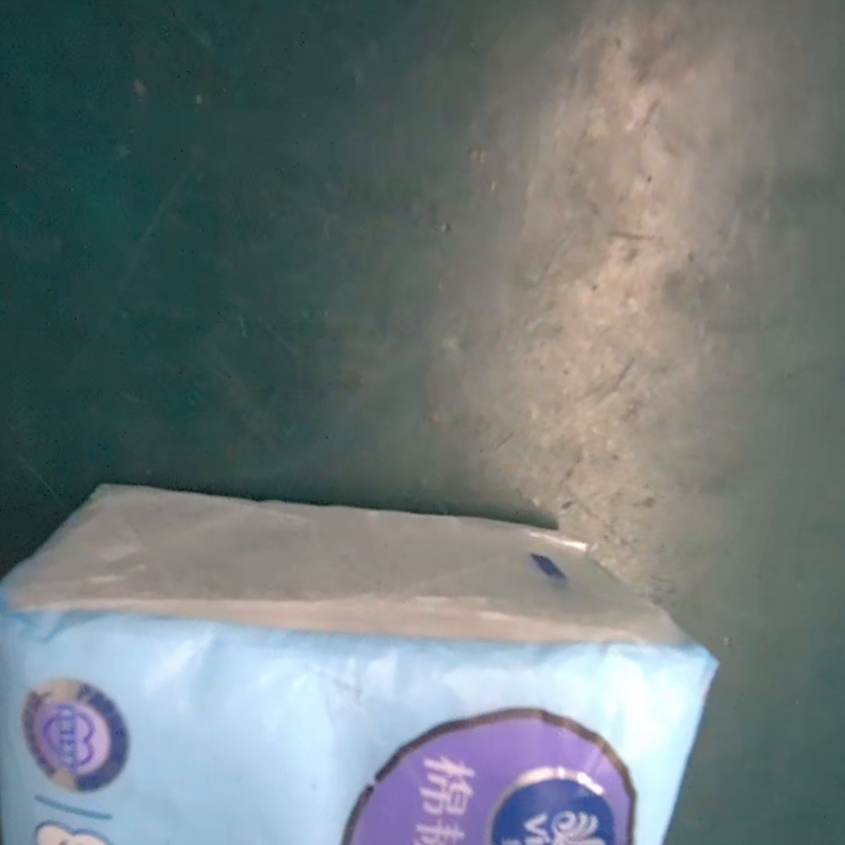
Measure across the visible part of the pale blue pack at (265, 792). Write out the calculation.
Actual span ≈ 9.6 cm
Edge pixels: (0, 792), (677, 792)
Span in the image = 677 − 0 = 677 px
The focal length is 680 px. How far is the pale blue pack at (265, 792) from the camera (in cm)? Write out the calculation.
Distance from the camera = focal length × actual span ÷ span in the image = 680 × 9.6 ÷ 677 = 9.6 cm
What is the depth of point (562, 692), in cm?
9.0
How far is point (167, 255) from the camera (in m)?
0.12
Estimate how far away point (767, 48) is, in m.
0.12
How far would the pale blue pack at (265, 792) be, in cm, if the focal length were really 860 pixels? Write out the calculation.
Distance from the camera = focal length × actual span ÷ span in the image = 860 × 9.6 ÷ 677 = 12.2 cm
